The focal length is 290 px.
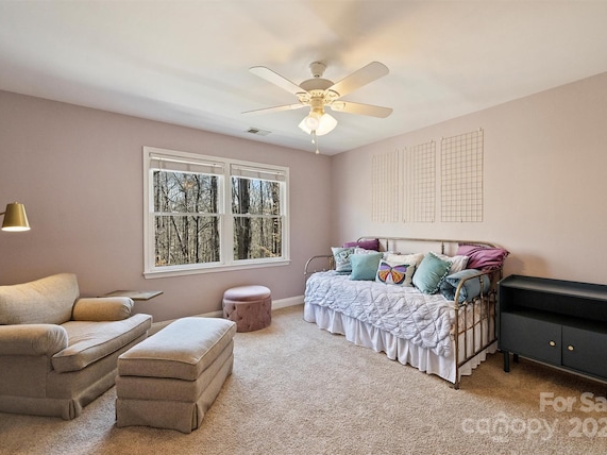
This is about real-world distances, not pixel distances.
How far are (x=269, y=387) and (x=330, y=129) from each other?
2.12 meters

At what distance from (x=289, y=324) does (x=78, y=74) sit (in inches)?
131

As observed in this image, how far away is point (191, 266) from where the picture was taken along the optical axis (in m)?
3.76

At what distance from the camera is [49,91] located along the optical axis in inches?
108

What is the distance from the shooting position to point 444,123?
3419mm

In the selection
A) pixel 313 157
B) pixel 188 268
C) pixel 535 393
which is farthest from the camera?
pixel 313 157

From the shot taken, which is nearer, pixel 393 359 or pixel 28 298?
pixel 28 298

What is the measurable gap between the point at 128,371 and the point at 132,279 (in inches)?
68.5

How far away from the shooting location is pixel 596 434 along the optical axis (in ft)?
5.75

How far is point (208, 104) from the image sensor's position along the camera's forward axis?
3.01 metres

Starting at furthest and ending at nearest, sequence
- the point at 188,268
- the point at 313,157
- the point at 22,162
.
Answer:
1. the point at 313,157
2. the point at 188,268
3. the point at 22,162

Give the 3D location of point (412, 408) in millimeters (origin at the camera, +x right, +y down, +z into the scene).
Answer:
(786, 1298, 2035)

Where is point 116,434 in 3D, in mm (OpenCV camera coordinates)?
(-1163, 1287, 1808)

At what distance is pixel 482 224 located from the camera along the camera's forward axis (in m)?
3.12

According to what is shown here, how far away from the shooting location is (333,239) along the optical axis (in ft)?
16.6

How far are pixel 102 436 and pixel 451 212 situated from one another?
3.71 metres

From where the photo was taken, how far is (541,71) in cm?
230

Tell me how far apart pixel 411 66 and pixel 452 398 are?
8.47 ft

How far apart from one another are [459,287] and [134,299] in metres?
3.04

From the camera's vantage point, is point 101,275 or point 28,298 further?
point 101,275

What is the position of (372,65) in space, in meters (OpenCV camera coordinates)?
(0.42, -0.99, 1.74)

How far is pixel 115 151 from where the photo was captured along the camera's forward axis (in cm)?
323
